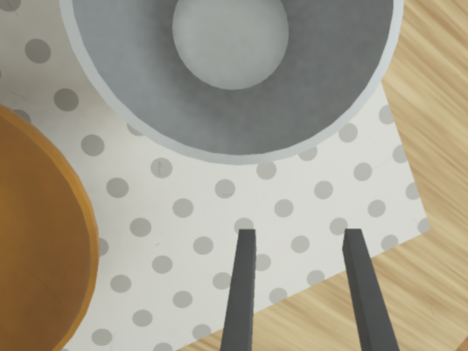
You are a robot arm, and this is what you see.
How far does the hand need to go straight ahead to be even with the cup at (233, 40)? 9.1cm
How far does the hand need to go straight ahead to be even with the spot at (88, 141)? 6.6cm
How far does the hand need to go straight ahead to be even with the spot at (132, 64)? 2.0cm
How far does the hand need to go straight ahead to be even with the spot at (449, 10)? 11.8cm
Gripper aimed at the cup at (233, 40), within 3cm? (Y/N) N
